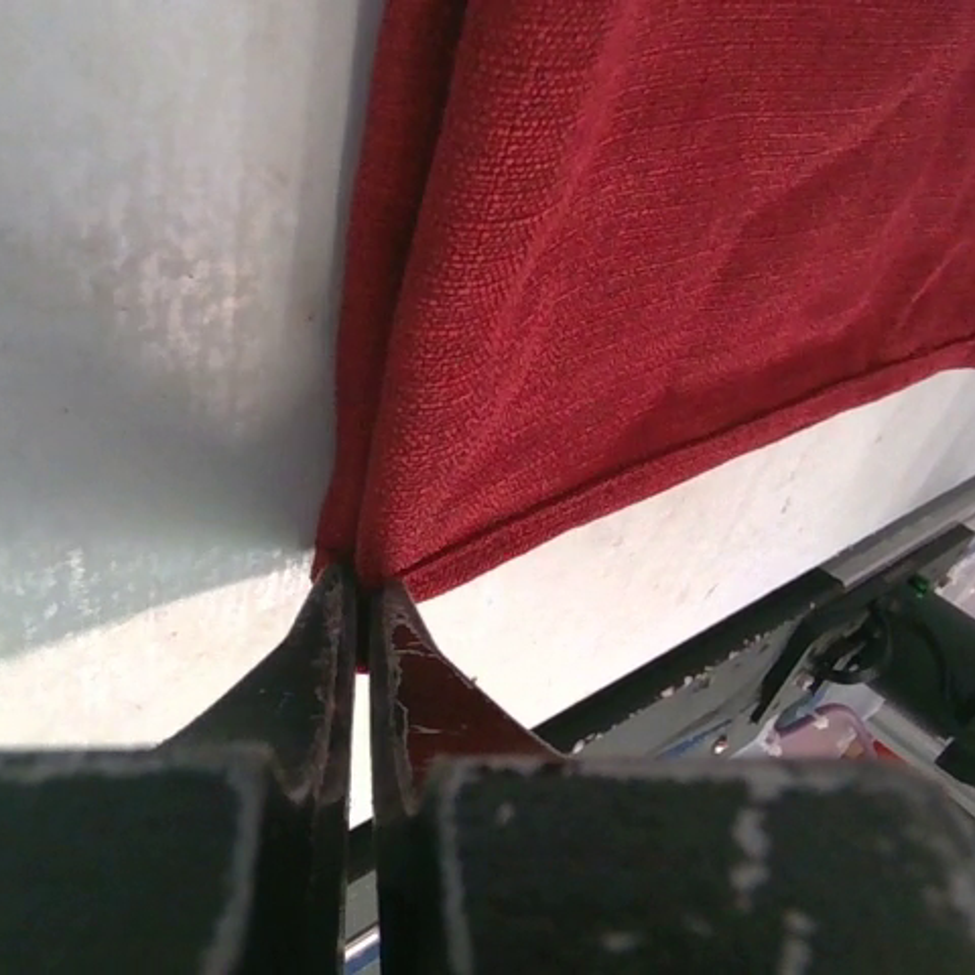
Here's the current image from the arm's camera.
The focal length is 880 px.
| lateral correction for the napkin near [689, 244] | Right |
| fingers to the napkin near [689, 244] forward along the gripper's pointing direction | 0.06 meters |
